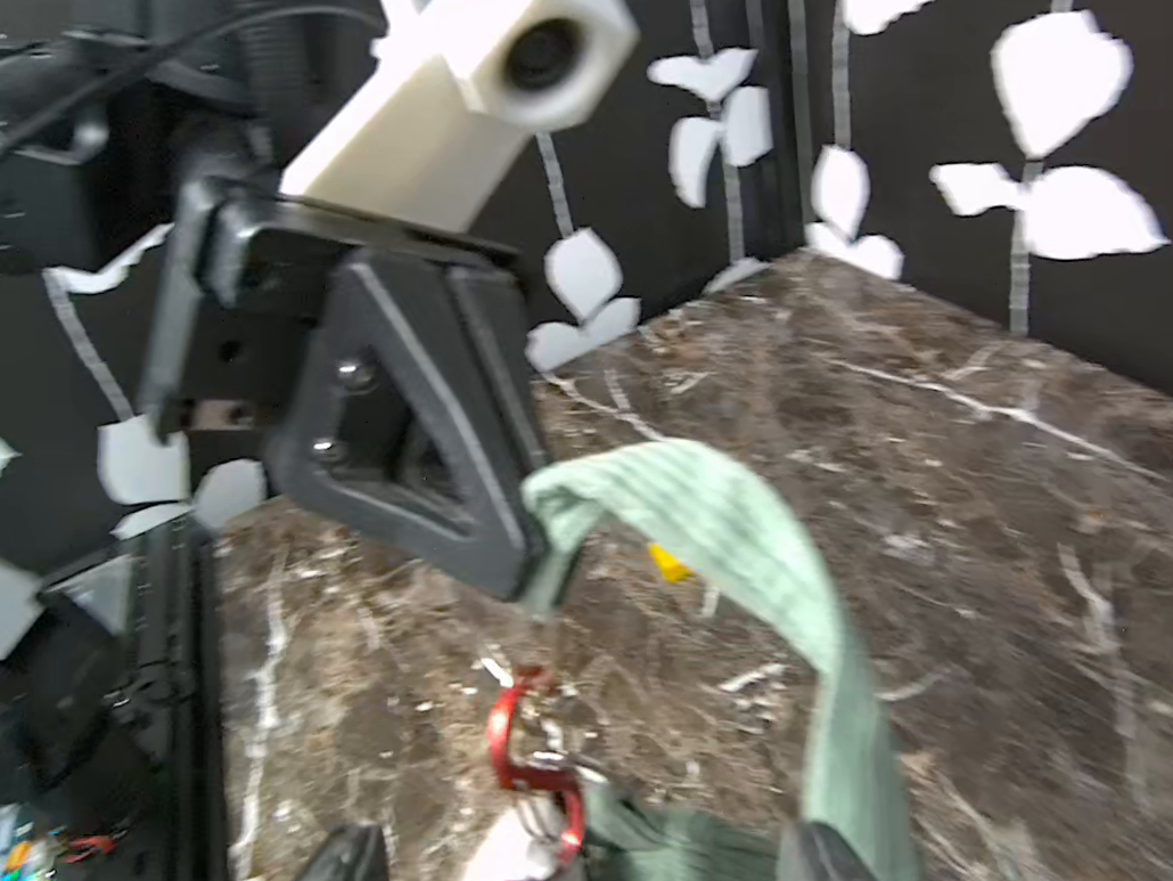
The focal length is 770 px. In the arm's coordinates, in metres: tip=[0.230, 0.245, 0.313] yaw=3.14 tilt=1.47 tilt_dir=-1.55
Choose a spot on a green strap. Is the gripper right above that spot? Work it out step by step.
Green strap: at (677, 491)
Spot straight below the gripper: below the picture
Offset right in the picture ≈ 0.020 m
Offset up in the picture ≈ 0.062 m
Picture right, in the arm's axes = (cos(yaw), sin(yaw)) = (cos(3.14), sin(3.14)) = (-1.000, 0.002)
Picture up, in the arm's axes = (-sin(yaw), cos(yaw)) = (-0.002, -1.000)
Move = offset right × picture right + offset up × picture up = 0.020 × (-1.000, 0.002) + 0.062 × (-0.002, -1.000) = (-0.020, -0.062) m
Target = tip + move = (0.230, 0.245) + (-0.020, -0.062) = (0.210, 0.183) m
Distance to move = √((-0.020)² + (-0.062)²) = 0.065 m
Lined up (within 0.02 m)? 0.065 ≥ 0.02, so no
